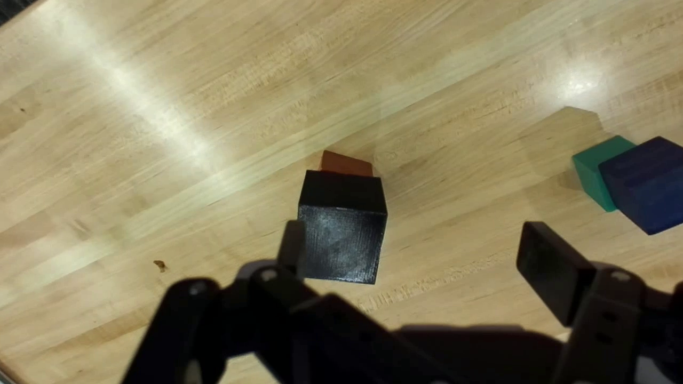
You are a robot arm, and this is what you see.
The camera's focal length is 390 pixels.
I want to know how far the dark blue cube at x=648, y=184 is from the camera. About 29.7 centimetres.
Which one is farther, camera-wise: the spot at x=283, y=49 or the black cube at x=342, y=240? The spot at x=283, y=49.
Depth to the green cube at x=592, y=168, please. About 35.3 centimetres.
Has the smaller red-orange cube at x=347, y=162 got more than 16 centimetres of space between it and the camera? Yes.
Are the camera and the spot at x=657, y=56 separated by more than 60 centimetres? No.
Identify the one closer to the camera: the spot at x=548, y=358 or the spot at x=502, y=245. The spot at x=548, y=358.
